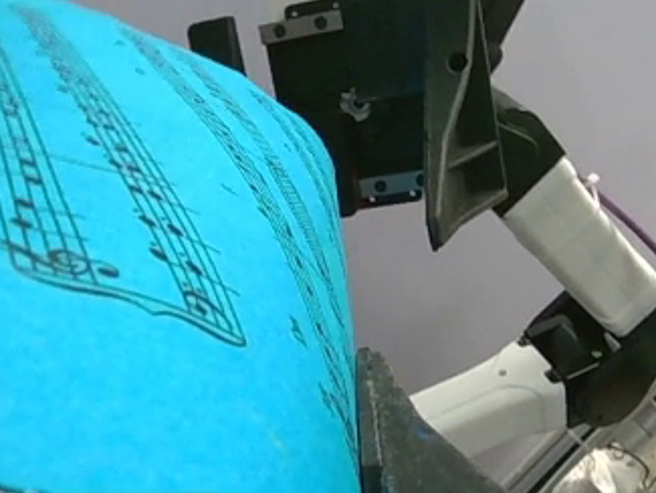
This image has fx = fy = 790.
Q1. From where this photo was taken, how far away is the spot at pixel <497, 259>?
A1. Approximately 0.845 meters.

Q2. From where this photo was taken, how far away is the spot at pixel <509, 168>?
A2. Approximately 0.466 meters.

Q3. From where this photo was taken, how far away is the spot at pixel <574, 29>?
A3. Approximately 0.776 meters.

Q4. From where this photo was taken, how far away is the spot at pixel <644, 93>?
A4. Approximately 0.787 meters.

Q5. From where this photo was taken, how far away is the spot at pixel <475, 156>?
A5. Approximately 0.337 meters.

